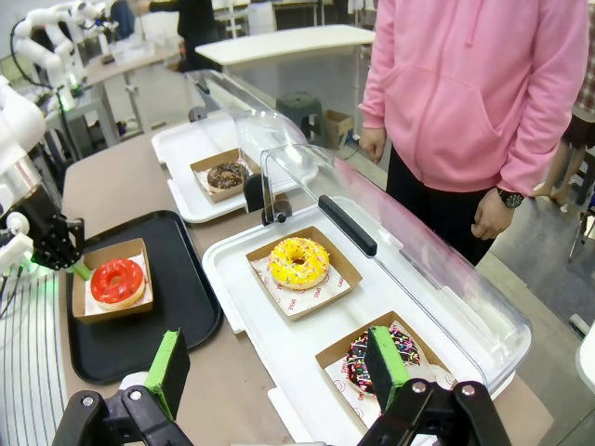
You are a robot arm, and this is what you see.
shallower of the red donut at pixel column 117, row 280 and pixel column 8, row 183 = pixel column 8, row 183
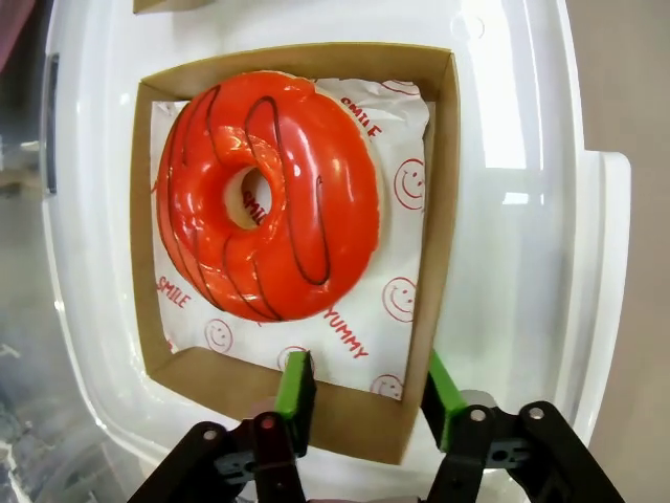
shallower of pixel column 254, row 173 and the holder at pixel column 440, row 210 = the holder at pixel column 440, row 210
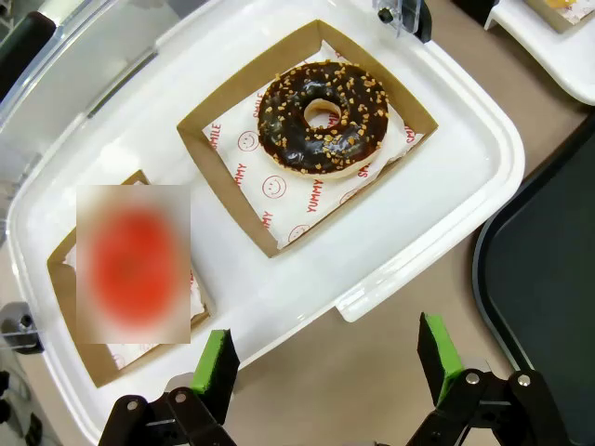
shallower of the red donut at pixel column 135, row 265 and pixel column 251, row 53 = the red donut at pixel column 135, row 265
